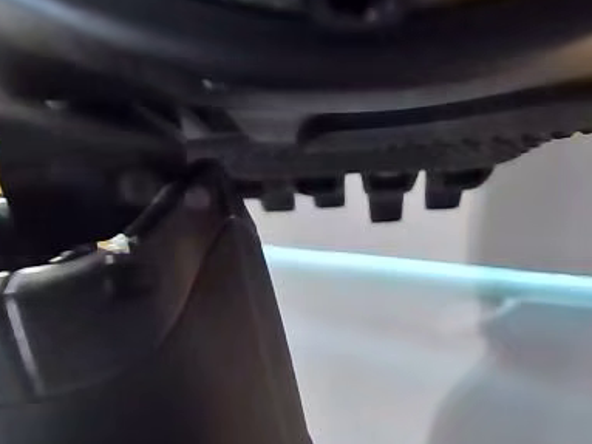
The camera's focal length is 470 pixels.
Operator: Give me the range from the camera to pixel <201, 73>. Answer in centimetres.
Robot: 6.2 centimetres
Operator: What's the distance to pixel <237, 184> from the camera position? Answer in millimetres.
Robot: 79 millimetres
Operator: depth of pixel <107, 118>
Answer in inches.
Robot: 2.6 inches
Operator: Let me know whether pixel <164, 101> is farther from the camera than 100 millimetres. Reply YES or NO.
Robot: NO
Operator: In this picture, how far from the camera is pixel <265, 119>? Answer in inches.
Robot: 2.6 inches
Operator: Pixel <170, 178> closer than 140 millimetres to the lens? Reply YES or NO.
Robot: YES
